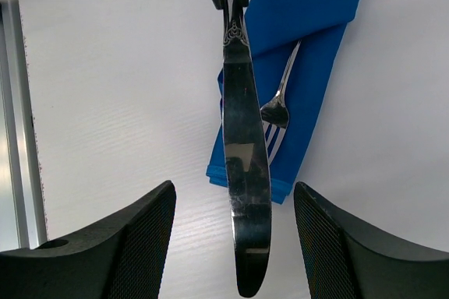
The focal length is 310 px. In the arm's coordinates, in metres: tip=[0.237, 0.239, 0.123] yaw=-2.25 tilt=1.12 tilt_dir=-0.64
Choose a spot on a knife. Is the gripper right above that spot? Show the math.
Knife: pixel (245, 169)
Going straight down, the gripper lands at: (232, 189)
Offset right in the picture ≈ 0.007 m
Offset up in the picture ≈ 0.008 m
Picture right, in the arm's axes = (cos(yaw), sin(yaw)) = (cos(-2.25), sin(-2.25)) = (-0.628, -0.778)
Picture up, in the arm's axes = (-sin(yaw), cos(yaw)) = (0.778, -0.628)
Move = offset right × picture right + offset up × picture up = 0.007 × (-0.628, -0.778) + 0.008 × (0.778, -0.628) = (0.002, -0.010) m
Goal = tip + move = (0.237, 0.239) + (0.002, -0.010) = (0.239, 0.229) m
Length of the move = √(0.002² + (-0.010)²) = 0.010 m
Lined up (within 0.02 m)? 0.010 < 0.02, so yes
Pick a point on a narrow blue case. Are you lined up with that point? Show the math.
Narrow blue case: pixel (308, 29)
Going straight down, the gripper lands at: (232, 189)
Offset right in the picture ≈ 0.053 m
Offset up in the picture ≈ 0.143 m
Picture right, in the arm's axes = (cos(yaw), sin(yaw)) = (cos(-2.25), sin(-2.25)) = (-0.628, -0.778)
Picture up, in the arm's axes = (-sin(yaw), cos(yaw)) = (0.778, -0.628)
Move = offset right × picture right + offset up × picture up = 0.053 × (-0.628, -0.778) + 0.143 × (0.778, -0.628) = (0.078, -0.131) m
Goal = tip + move = (0.237, 0.239) + (0.078, -0.131) = (0.315, 0.108) m
Length of the move = √(0.078² + (-0.131)²) = 0.152 m
Lined up (within 0.02 m)? 0.152 ≥ 0.02, so no
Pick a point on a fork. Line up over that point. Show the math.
Fork: pixel (277, 113)
Going straight down, the gripper lands at: (232, 189)
Offset right in the picture ≈ 0.026 m
Offset up in the picture ≈ 0.073 m
Picture right, in the arm's axes = (cos(yaw), sin(yaw)) = (cos(-2.25), sin(-2.25)) = (-0.628, -0.778)
Picture up, in the arm's axes = (-sin(yaw), cos(yaw)) = (0.778, -0.628)
Move = offset right × picture right + offset up × picture up = 0.026 × (-0.628, -0.778) + 0.073 × (0.778, -0.628) = (0.040, -0.066) m
Goal = tip + move = (0.237, 0.239) + (0.040, -0.066) = (0.277, 0.173) m
Length of the move = √(0.040² + (-0.066)²) = 0.077 m
Lined up to begin with (within 0.02 m)? 0.077 ≥ 0.02, so no
